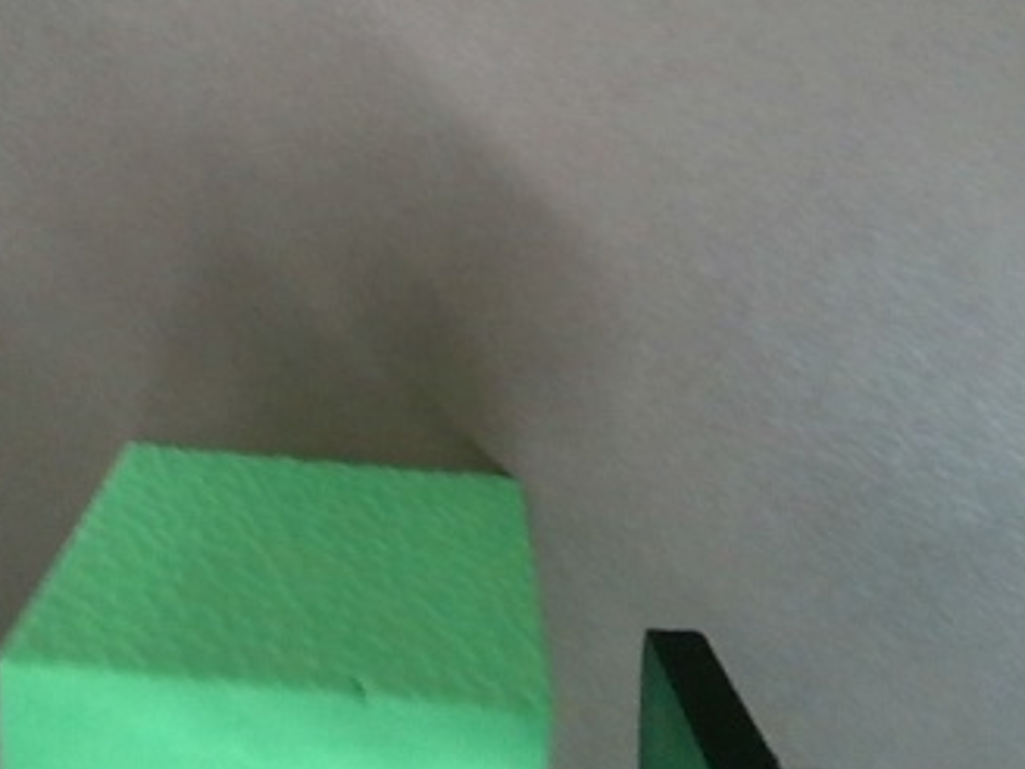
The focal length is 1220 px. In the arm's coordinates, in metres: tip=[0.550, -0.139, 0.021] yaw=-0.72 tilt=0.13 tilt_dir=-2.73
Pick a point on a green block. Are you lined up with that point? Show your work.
Green block: pixel (279, 733)
Spot straight below the gripper: (287, 699)
Offset right in the picture ≈ 0.003 m
Offset up in the picture ≈ 0.018 m (measured parallel to the ground, though from here the point appears below the landing spot)
Picture right, in the arm's axes = (cos(yaw), sin(yaw)) = (cos(-0.72), sin(-0.72)) = (0.752, -0.659)
Picture up, in the arm's axes = (-sin(yaw), cos(yaw)) = (0.659, 0.752)
Move = offset right × picture right + offset up × picture up = 0.003 × (0.752, -0.659) + 0.018 × (0.659, 0.752) = (0.014, 0.012) m
New position = tip + move = (0.550, -0.139) + (0.014, 0.012) = (0.564, -0.127) m
Distance to move = √(0.014² + 0.012²) = 0.018 m
Lined up (within 0.02 m)? 0.018 < 0.02, so yes
